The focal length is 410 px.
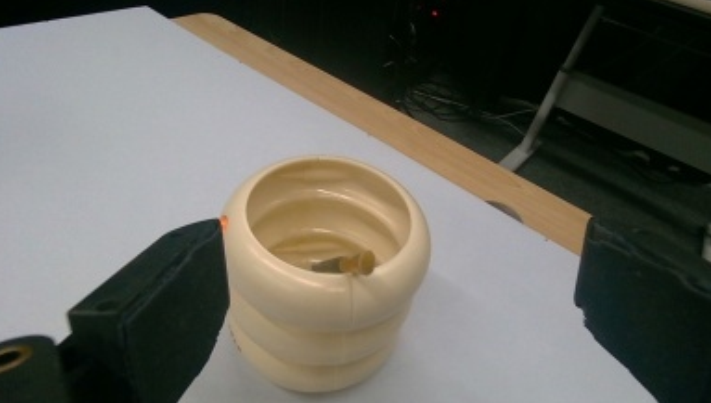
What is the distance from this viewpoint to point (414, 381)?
239mm

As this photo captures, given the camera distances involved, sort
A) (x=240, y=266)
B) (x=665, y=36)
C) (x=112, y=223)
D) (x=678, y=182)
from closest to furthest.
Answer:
(x=240, y=266)
(x=112, y=223)
(x=665, y=36)
(x=678, y=182)

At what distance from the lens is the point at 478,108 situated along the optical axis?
1.831m

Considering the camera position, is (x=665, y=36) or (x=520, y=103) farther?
(x=520, y=103)

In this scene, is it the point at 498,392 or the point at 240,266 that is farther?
the point at 498,392

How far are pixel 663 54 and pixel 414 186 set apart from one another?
1511 millimetres

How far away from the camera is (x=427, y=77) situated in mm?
1987

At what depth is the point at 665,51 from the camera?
1.366 metres

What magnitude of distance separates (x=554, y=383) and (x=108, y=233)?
316mm

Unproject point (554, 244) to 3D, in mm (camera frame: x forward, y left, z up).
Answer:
(345, -173, -37)

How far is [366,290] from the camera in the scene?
16.5 cm

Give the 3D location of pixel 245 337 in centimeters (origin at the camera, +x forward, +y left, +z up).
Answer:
(20.7, 5.6, -7.0)

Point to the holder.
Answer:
(327,273)

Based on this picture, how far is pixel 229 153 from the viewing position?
36.8 centimetres

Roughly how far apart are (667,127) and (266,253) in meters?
1.660

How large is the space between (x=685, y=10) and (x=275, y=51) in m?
0.869

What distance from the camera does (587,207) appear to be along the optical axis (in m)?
1.522

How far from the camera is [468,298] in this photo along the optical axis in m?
0.290
